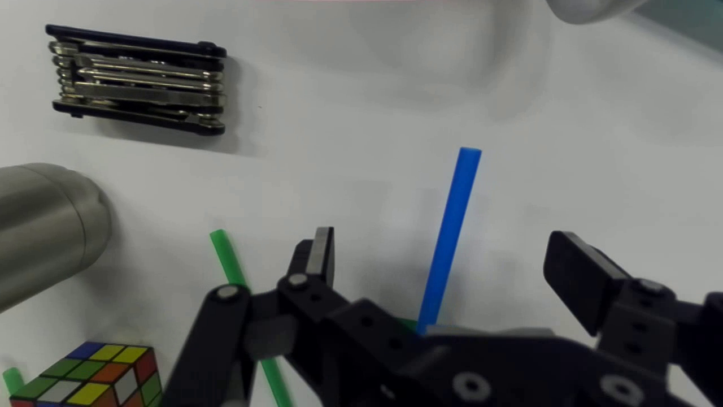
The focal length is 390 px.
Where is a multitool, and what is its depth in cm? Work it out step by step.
Location: (138, 79)
Endpoints: (56, 72), (223, 90)
Apparent size = sqrt((223 - 56)^2 + (90 - 72)^2) = 168 px
Real size ≈ 8.3 cm
Distance from the camera = focal length * real size / apparent size = 390 * 8.3 / 168 = 19.3 cm
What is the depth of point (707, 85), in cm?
17.7
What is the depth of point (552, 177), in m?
0.198
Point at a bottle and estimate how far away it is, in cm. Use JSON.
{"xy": [42, 229], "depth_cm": 19.6}
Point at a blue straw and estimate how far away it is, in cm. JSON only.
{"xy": [449, 240], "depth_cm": 15.5}
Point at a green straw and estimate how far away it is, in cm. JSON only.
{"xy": [229, 256], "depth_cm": 23.5}
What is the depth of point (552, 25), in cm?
17.9
